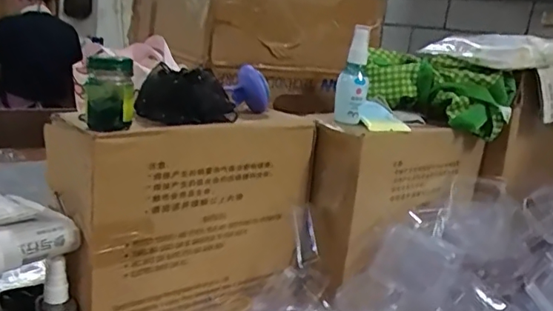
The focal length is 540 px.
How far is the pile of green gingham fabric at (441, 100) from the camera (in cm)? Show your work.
Edges: (366, 71), (511, 110)
Actual size ≈ 21.1 cm
Size in pixels = √((511 - 366)² + (110 - 71)²) = 150 px
Distance = focal length · actual size / size in pixels = 540 · 21.1 / 150 = 76.0 cm
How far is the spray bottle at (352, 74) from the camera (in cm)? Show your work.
Edges: (364, 25), (345, 124)
Actual size ≈ 12.4 cm
Size in pixels = √((364 - 345)² + (124 - 25)²) = 101 px
Distance = focal length · actual size / size in pixels = 540 · 12.4 / 101 = 66.3 cm
